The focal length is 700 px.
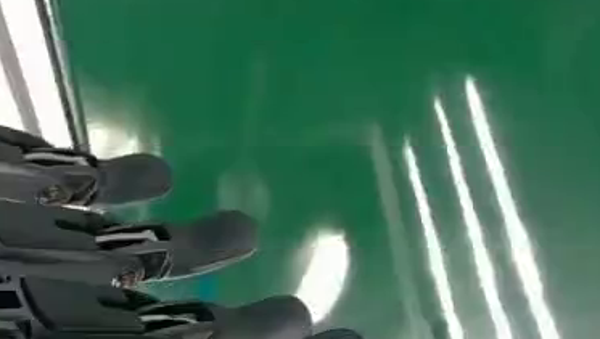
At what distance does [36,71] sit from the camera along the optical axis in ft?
1.15

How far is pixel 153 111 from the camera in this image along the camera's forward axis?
0.39 m

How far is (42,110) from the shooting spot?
0.38m

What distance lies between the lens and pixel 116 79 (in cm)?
36.4

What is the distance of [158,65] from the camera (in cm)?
35.7
